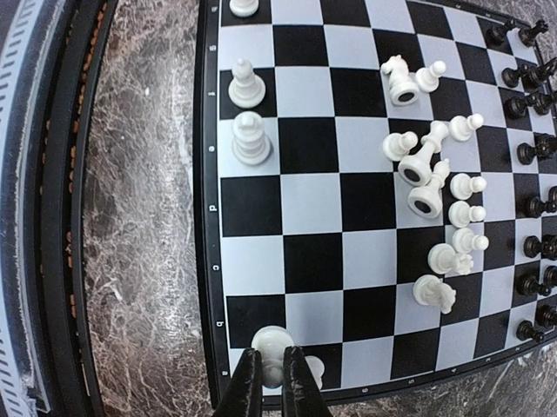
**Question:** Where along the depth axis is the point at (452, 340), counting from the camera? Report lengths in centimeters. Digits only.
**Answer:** 15.4

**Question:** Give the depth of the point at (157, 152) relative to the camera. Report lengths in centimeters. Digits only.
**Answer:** 17.2

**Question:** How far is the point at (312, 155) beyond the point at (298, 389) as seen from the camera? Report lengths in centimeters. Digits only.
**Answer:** 8.8

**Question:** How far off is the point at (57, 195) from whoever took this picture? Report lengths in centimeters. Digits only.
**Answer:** 17.1

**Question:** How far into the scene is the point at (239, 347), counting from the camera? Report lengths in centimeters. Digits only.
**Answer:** 15.3

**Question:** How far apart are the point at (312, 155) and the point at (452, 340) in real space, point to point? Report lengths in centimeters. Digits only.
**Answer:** 14.7

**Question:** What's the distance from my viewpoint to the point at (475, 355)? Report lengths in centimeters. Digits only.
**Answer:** 15.4

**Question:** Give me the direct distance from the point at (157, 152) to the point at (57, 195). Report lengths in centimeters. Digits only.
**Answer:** 8.3

